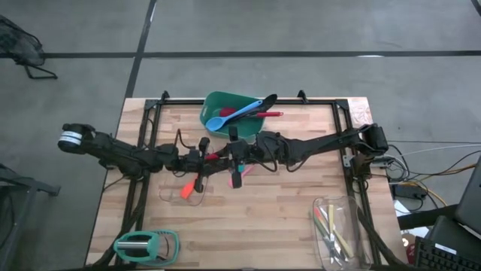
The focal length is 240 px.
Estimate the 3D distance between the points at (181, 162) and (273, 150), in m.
0.32
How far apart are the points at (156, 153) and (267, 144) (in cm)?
34.6
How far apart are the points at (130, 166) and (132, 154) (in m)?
0.16
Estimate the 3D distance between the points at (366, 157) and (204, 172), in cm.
52.7
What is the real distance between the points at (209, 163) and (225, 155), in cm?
9.4
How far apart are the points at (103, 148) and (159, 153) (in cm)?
16.3
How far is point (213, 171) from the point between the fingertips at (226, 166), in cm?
4.9
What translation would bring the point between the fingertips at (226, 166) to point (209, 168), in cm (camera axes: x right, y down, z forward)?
-5.6, 0.6, -1.3
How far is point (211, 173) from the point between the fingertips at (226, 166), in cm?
5.8
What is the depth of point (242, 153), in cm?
65.8
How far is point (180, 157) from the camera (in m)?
0.80
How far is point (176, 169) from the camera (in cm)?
80.5
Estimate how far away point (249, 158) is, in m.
0.66
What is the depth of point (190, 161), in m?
0.73
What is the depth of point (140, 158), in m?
0.78
